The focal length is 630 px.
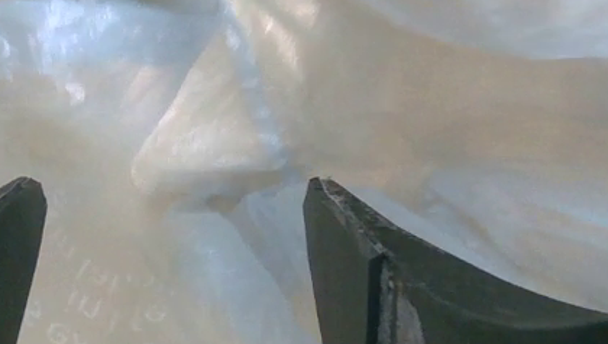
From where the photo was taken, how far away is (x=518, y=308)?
0.078m

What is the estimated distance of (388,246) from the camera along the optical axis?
0.102 meters

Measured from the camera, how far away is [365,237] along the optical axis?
0.106 metres

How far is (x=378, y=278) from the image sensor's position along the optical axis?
0.094 m

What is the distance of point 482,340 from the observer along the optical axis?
63 millimetres

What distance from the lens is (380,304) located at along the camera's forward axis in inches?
3.69

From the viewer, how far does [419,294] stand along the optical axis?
0.272 feet
